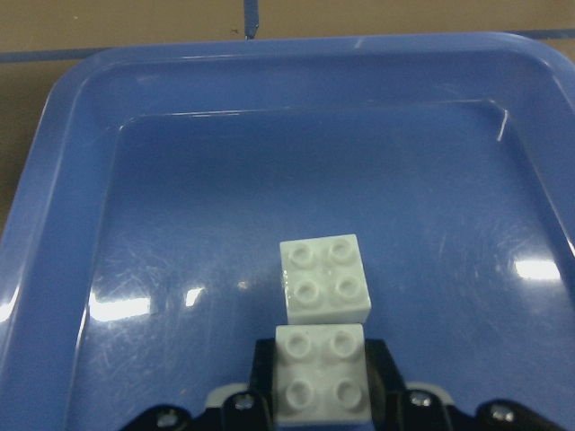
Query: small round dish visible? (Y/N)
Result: N.
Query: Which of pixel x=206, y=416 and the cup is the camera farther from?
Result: I don't see the cup anywhere in the frame.
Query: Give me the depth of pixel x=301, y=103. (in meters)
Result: Maybe 0.236 metres.
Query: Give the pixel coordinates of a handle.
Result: I can't find the handle in this picture.
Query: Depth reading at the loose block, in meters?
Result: Depth: 0.162 metres.
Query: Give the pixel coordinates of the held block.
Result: x=322, y=373
